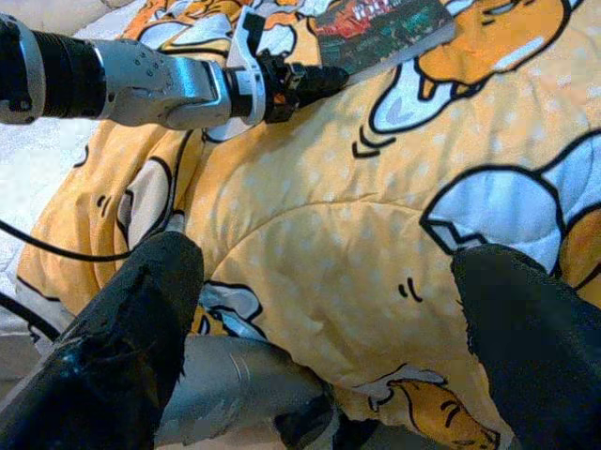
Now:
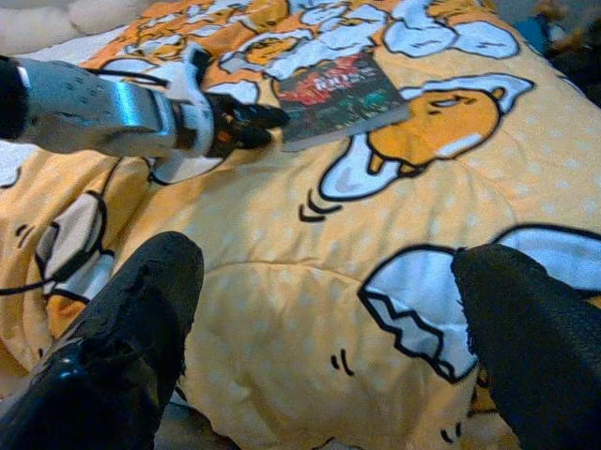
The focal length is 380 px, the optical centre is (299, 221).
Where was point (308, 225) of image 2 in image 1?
[363, 161]
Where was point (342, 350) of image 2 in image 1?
[409, 278]
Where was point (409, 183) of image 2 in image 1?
[465, 103]
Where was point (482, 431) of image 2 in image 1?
hidden
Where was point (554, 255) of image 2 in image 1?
out of view
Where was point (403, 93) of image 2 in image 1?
[449, 7]
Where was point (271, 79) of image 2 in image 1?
[307, 18]
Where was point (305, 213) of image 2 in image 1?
[359, 149]
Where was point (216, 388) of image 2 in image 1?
[292, 324]
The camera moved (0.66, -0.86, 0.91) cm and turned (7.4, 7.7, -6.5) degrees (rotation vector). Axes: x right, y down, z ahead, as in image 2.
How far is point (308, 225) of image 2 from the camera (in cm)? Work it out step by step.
Same point in image 1: (363, 161)
Lens distortion: small
Without the rotation = (363, 161) rotated by (-7.4, -7.7, 6.5) degrees = (314, 216)
Disparity in y = 216 - 225 = -9 px, too small to triangulate
Depth: about 35.3 cm
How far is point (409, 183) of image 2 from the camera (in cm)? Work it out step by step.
Same point in image 1: (465, 103)
Lens distortion: small
Without the rotation = (465, 103) rotated by (-7.4, -7.7, 6.5) degrees = (412, 174)
Disparity in y = 174 - 183 = -9 px, too small to triangulate
Depth: about 34.7 cm
